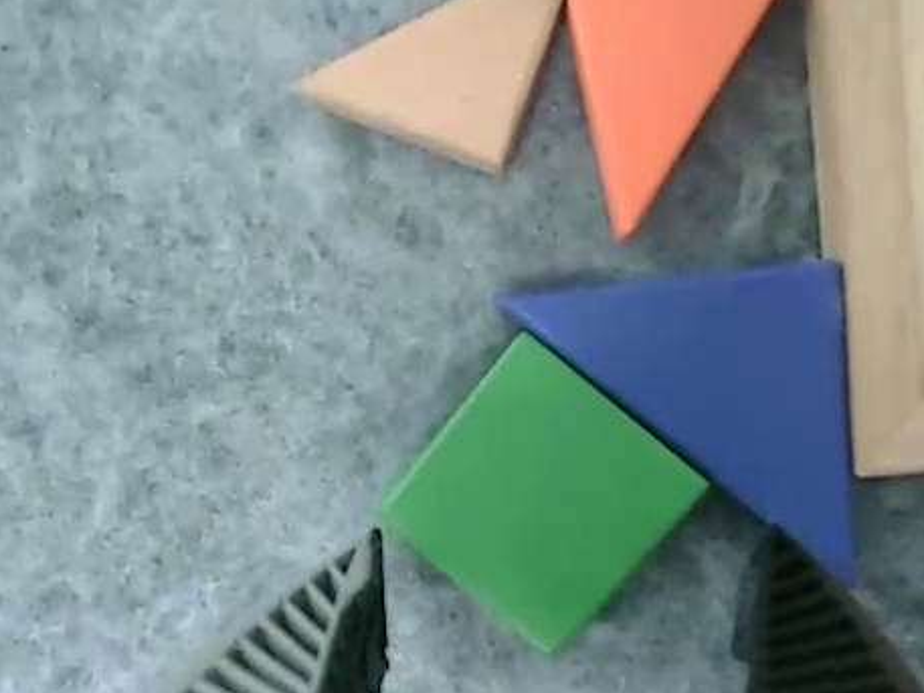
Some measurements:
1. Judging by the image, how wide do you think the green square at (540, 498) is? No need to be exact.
~35 millimetres
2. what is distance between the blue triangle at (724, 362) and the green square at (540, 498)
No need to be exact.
~33 millimetres
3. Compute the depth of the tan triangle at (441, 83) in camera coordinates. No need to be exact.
~133 millimetres
